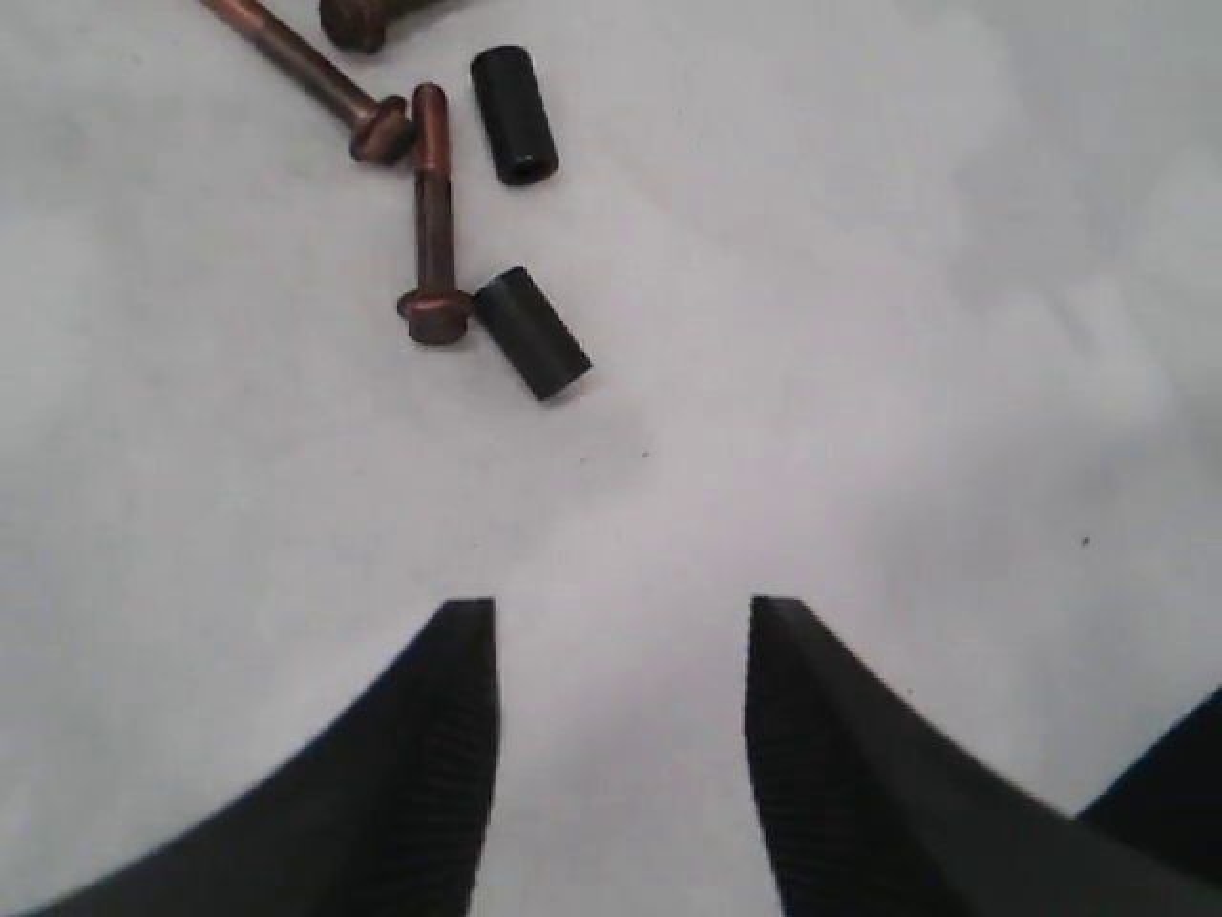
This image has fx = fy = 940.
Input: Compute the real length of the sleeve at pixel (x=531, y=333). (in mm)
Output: 35 mm
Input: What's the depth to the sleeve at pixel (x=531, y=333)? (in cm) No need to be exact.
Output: 26 cm
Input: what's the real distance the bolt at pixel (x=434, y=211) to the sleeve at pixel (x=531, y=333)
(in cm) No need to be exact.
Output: 4 cm
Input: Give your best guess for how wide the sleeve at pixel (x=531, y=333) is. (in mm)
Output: 18 mm
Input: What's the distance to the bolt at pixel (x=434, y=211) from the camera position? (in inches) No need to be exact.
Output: 10 in
